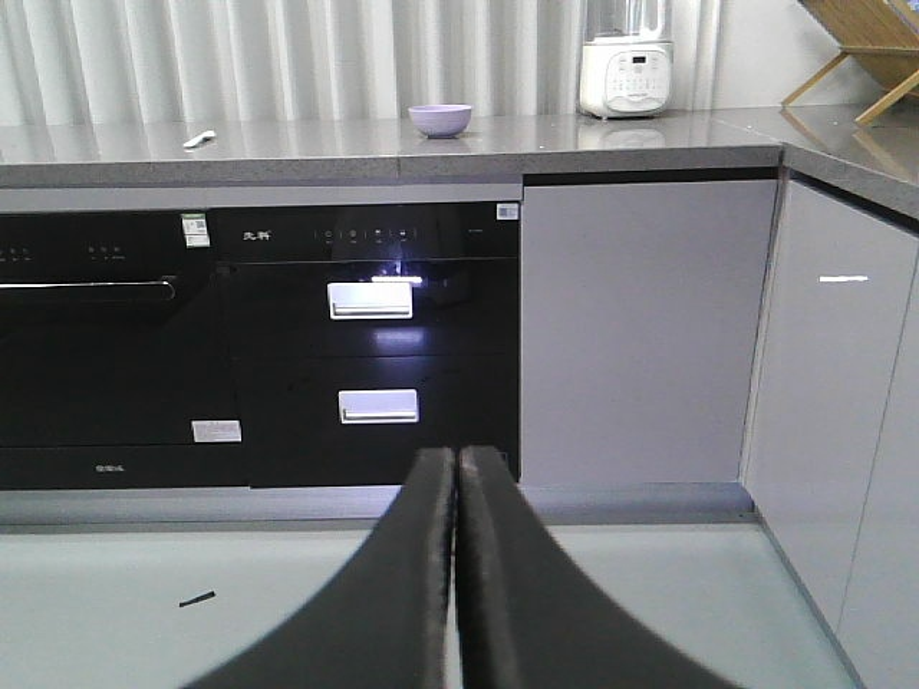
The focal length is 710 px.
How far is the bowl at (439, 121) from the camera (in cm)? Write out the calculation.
Physical size ≈ 11.3 cm
Edges: (412, 121), (468, 121)
Apparent size = 468 − 412 = 56 px
Depth = focal length × physical size / apparent size = 710 × 11.3 / 56 = 143.3 cm
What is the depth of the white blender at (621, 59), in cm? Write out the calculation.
Physical size ≈ 20.1 cm
Edges: (582, 59), (671, 59)
Apparent size = 671 − 582 = 89 px
Depth = focal length × physical size / apparent size = 710 × 20.1 / 89 = 160.3 cm
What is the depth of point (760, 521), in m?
1.552
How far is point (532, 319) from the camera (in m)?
1.394
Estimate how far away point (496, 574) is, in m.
0.080
